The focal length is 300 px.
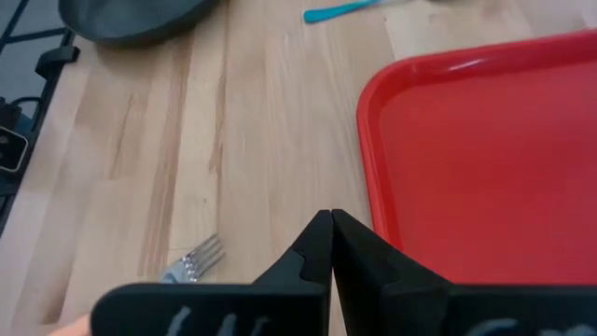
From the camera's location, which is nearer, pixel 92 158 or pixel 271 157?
pixel 271 157

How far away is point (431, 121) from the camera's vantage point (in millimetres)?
277

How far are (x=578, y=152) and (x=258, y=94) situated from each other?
29.3 centimetres

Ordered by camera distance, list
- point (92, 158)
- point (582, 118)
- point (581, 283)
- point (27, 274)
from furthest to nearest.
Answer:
point (92, 158), point (27, 274), point (582, 118), point (581, 283)

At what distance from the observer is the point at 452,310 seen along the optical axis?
0.035 metres

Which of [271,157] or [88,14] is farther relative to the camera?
[88,14]

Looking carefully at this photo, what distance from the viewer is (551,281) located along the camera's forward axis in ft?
0.690

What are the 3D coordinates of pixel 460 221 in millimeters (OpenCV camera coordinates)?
(127, 42, 237)

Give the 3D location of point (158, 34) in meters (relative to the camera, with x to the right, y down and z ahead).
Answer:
(-0.171, -0.162, 0.360)

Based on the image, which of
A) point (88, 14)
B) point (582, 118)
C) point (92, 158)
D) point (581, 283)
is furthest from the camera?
point (88, 14)

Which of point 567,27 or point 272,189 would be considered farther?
point 567,27

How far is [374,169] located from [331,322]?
12.3 centimetres

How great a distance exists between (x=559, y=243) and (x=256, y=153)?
255 millimetres

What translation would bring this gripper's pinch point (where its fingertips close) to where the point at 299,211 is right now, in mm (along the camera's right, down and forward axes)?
(-11, 19, 154)

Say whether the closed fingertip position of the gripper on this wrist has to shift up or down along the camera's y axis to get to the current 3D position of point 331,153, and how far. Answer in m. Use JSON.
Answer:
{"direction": "up", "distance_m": 0.033}

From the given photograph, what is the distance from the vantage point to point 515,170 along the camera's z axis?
247mm

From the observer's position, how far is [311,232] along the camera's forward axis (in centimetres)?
8.3

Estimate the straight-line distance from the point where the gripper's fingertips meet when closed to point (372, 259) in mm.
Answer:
42

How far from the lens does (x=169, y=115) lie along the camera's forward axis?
13.12 inches

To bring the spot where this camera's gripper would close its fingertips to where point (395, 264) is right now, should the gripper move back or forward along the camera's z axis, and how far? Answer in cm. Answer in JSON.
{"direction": "back", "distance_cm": 4.4}

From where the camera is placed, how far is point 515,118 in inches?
10.48

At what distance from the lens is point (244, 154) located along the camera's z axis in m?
0.297

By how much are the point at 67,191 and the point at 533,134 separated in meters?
0.450

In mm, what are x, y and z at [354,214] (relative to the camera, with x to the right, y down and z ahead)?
(46, 38, 255)

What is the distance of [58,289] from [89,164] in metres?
0.126

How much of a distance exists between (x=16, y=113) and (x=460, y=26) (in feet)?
1.675

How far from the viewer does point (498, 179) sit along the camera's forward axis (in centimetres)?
24.6
